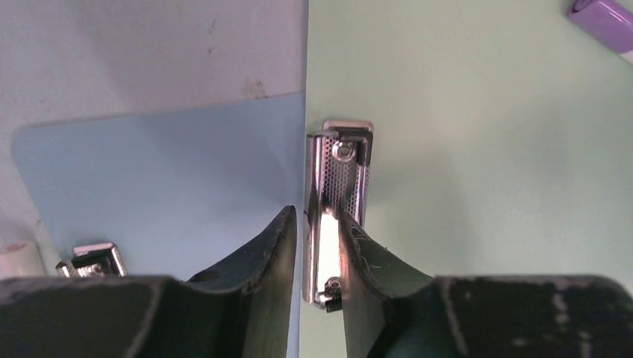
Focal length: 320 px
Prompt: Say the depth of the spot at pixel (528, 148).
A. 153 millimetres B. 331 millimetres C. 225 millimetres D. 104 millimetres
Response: A

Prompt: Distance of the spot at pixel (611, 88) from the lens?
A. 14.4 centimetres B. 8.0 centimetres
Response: A

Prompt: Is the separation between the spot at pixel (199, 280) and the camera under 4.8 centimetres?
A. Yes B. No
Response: B

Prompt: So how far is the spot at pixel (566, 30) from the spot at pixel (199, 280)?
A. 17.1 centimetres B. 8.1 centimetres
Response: A

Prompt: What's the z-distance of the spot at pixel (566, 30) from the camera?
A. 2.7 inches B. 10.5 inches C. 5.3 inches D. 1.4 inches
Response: C

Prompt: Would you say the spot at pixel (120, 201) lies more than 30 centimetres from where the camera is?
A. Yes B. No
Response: B

